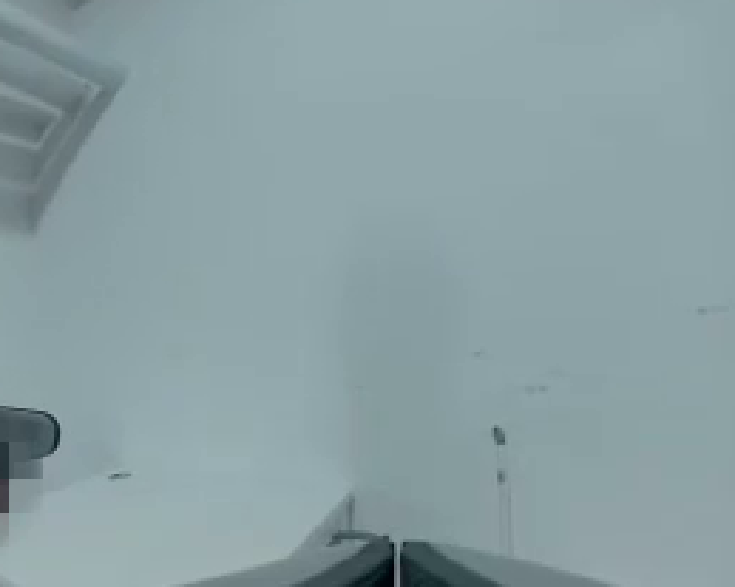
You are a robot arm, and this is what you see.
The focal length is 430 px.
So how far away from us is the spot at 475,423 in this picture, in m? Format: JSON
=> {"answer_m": 0.89}
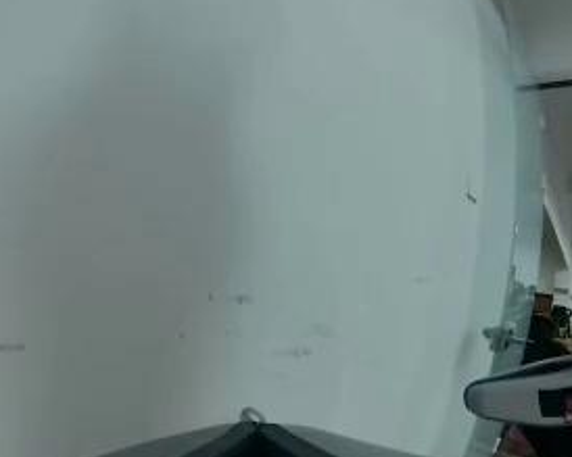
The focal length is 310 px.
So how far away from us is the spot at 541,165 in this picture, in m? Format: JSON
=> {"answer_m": 1.48}
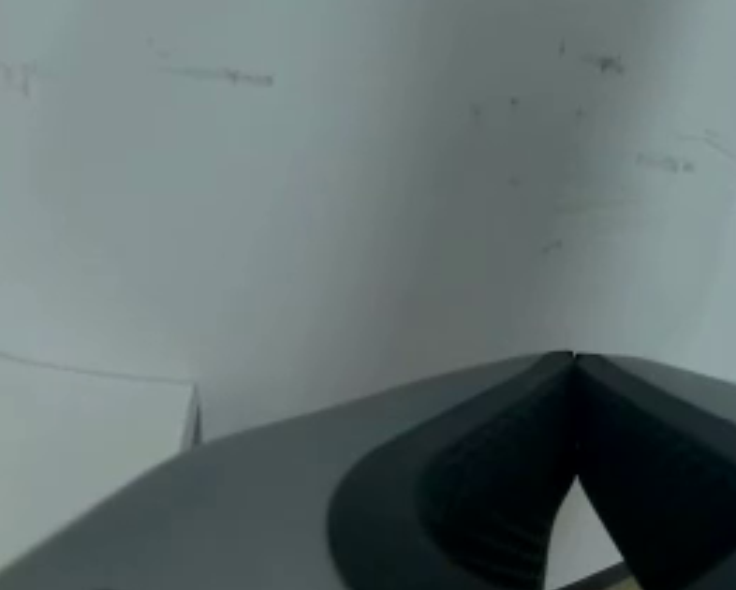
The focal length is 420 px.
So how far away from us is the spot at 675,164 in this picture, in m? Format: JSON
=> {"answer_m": 0.33}
